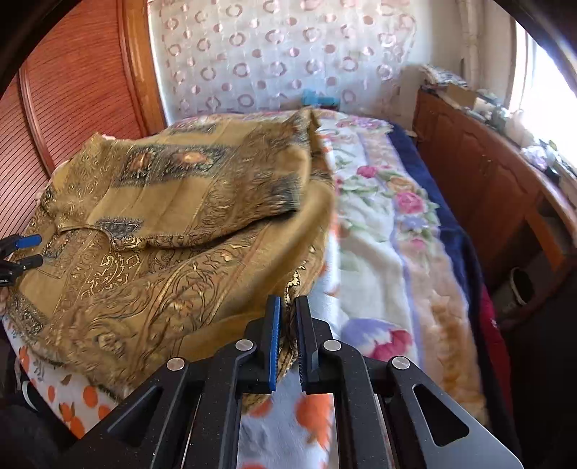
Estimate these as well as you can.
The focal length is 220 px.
Question: From this vantage point, how far off is the point at (458, 176)? Measure in cm. Number only.
Answer: 102.7

Question: How far is the point at (456, 342) away from the point at (458, 176)? Measure in cm. Number only.
Answer: 113.2

Question: Could you estimate how far the point at (177, 92) is from the camera? Measure in cm. Number only.
Answer: 164.2

Question: Which one is more in the foreground, the point at (450, 208) or the point at (335, 367)?
Answer: point at (335, 367)

